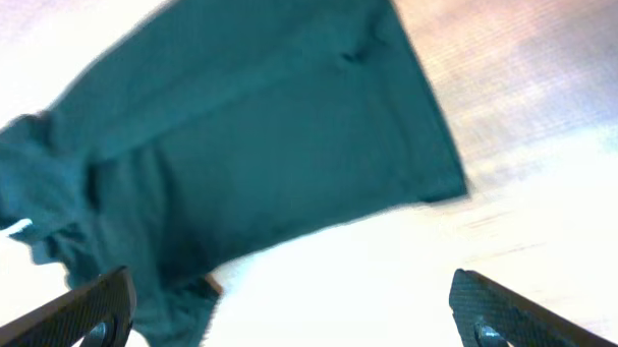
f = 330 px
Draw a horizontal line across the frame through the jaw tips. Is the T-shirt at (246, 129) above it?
yes
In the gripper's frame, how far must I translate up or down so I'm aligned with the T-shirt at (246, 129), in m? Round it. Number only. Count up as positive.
-0.04
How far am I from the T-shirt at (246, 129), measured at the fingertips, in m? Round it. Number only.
0.27
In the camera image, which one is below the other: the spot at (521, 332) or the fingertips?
the spot at (521, 332)
